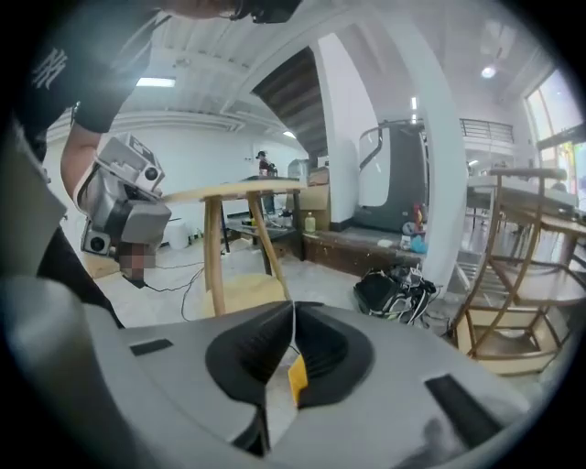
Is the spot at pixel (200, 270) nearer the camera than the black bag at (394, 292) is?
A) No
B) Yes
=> A) No
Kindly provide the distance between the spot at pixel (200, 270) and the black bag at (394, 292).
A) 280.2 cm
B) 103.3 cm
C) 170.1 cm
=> C) 170.1 cm
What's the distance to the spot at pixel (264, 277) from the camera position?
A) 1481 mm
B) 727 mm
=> B) 727 mm
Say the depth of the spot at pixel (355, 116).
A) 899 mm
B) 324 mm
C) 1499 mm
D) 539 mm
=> C) 1499 mm
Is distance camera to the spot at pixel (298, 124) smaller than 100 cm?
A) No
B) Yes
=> A) No
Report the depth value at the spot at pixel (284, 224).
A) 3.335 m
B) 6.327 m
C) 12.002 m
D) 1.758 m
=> D) 1.758 m
